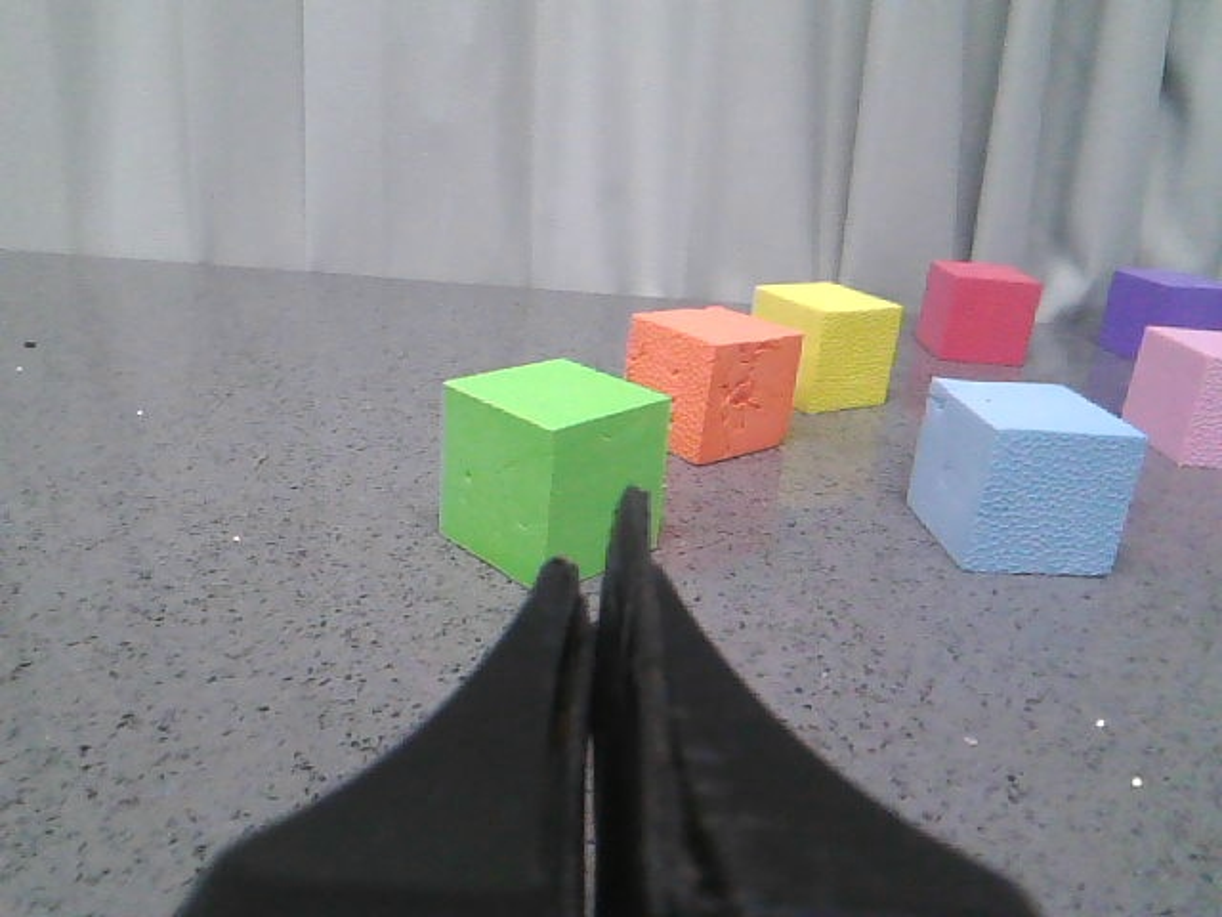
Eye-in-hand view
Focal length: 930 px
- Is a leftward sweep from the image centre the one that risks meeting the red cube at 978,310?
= no
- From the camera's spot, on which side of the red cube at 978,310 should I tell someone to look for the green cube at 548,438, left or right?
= left
